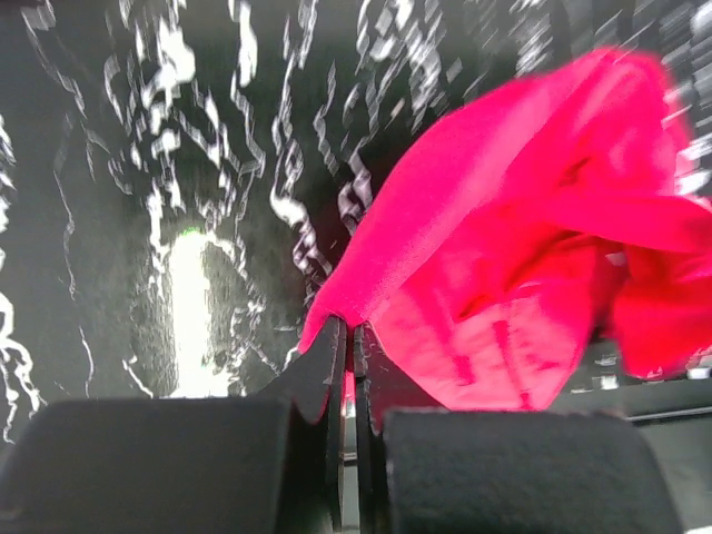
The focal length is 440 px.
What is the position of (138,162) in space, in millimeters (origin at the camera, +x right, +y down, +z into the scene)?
(-164, -81, 322)

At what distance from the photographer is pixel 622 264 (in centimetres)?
35.5

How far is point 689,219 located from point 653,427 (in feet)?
0.846

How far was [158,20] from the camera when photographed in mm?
318

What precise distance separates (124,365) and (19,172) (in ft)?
0.517

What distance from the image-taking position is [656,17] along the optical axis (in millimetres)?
401

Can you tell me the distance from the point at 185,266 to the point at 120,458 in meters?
0.325

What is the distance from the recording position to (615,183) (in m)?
0.320

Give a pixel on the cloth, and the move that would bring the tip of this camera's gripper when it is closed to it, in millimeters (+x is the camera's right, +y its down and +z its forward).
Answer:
(524, 245), offset (139, -41, 206)

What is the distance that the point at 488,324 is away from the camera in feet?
1.177

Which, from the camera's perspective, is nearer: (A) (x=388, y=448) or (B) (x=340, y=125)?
(A) (x=388, y=448)

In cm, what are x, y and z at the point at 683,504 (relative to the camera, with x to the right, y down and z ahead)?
(33.9, 24.3, 44.8)

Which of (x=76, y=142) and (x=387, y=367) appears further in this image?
(x=76, y=142)

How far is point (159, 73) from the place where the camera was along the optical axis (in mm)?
321

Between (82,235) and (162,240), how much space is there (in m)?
0.056

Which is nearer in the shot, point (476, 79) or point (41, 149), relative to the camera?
point (41, 149)

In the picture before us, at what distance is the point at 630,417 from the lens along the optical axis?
43.3 cm

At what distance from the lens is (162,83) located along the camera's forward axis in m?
0.321
